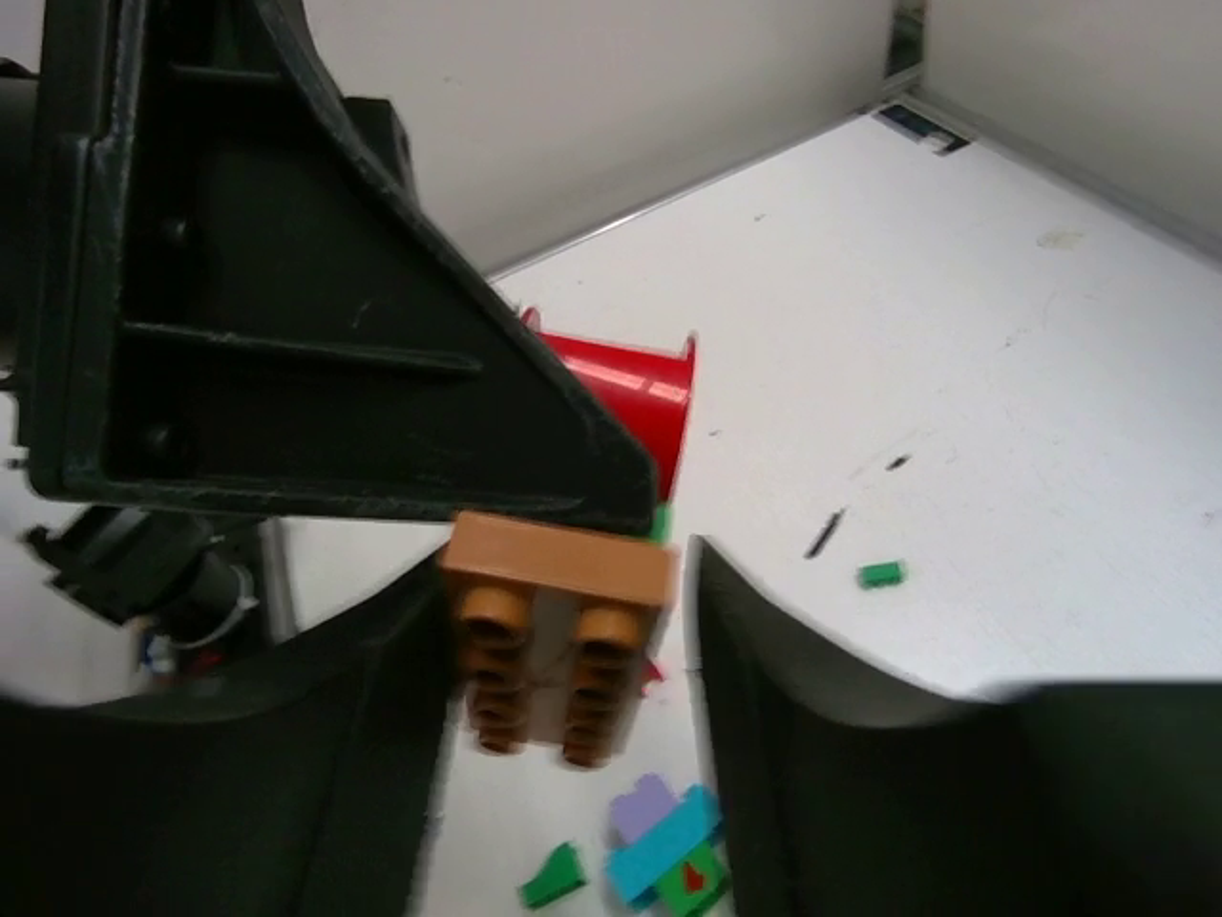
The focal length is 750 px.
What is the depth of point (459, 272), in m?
0.114
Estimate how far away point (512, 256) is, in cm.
80.9
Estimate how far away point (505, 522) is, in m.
0.107
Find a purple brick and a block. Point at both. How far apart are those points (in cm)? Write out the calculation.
Purple brick: at (638, 810), depth ≈ 36.5 cm
Block: at (562, 874), depth ≈ 37.1 cm
Offset in the image plane ≈ 5.2 cm
Depth offset = 37.1 - 36.5 = 0.6 cm
Straight-line distance = √(offset in the image plane² + depth offset²) = √(5.2² + 0.6²) = 5.2 cm
